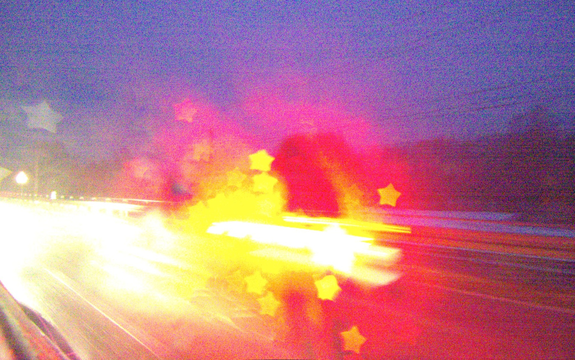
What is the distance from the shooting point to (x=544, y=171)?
120 feet

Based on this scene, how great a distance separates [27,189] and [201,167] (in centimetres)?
3949

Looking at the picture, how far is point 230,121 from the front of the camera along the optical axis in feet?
8.74

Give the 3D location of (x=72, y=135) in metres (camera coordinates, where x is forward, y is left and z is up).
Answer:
(3.26, 2.30, 0.46)

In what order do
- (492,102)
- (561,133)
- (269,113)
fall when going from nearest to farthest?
(269,113) < (492,102) < (561,133)

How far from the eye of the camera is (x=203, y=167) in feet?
11.0

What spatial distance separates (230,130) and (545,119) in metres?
47.8

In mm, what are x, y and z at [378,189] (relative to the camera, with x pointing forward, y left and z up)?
(2295, -731, -77)

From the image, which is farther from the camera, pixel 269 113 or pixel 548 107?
pixel 548 107

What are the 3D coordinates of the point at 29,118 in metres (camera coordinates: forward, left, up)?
(31.92, 27.05, 6.29)

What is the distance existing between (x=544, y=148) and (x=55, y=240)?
151ft

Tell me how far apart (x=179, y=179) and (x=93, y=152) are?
97cm

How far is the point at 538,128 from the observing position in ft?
119

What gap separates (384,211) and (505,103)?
637 centimetres

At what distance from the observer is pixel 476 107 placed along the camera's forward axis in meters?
6.97

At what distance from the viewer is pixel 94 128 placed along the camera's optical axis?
10.3ft

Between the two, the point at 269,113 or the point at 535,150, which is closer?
the point at 269,113

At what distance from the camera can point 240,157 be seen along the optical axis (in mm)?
3223

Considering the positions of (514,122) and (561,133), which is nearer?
(561,133)

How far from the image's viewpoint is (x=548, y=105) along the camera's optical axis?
36598mm

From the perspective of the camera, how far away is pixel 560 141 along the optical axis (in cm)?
3377

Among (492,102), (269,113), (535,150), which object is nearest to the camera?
(269,113)

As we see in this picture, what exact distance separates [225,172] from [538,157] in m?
46.8
